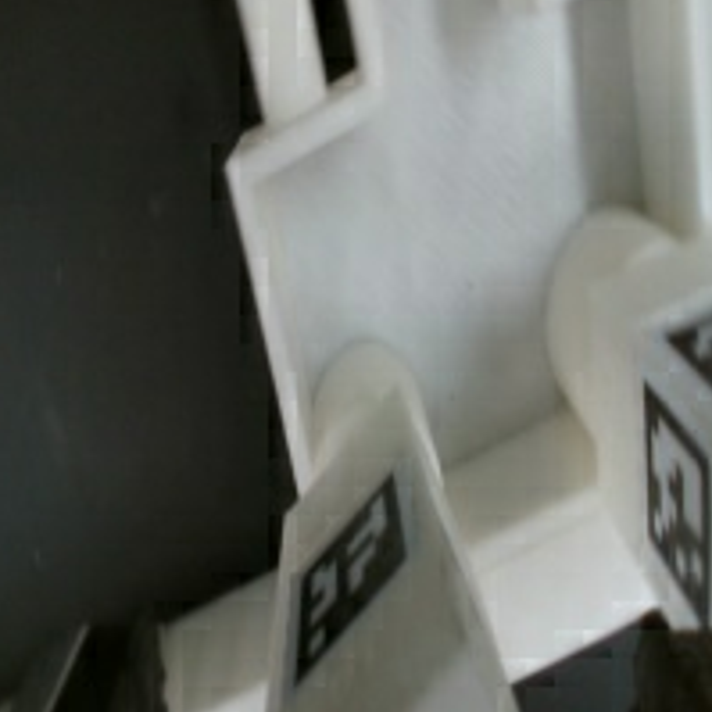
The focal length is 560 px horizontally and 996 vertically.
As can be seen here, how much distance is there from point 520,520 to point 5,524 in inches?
5.55

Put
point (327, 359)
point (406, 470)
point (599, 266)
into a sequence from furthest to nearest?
point (327, 359) > point (599, 266) > point (406, 470)

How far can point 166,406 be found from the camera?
15.6cm

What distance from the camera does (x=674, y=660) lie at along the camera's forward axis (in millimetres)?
73

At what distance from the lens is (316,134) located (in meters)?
0.120

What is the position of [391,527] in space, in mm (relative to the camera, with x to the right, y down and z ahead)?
(6, 16, 94)

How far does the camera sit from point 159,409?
15.6 cm

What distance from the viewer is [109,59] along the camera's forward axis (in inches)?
5.47

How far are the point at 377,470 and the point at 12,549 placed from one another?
116 mm

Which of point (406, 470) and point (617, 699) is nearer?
point (406, 470)

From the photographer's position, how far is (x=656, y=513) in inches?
4.40

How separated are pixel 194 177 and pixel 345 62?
42mm

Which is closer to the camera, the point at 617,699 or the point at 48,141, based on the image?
the point at 48,141

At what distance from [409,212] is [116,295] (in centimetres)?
7.8

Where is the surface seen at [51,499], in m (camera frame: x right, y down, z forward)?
(-0.085, 0.023, 0.159)

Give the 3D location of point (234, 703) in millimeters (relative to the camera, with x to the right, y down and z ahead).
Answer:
(-31, 49, 143)

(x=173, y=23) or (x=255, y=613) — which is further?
(x=255, y=613)

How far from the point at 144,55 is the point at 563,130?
0.107 m

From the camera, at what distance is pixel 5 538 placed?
161mm

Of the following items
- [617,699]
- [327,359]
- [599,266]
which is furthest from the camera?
[617,699]

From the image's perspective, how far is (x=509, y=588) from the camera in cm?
14.2

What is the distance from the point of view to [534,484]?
0.147m
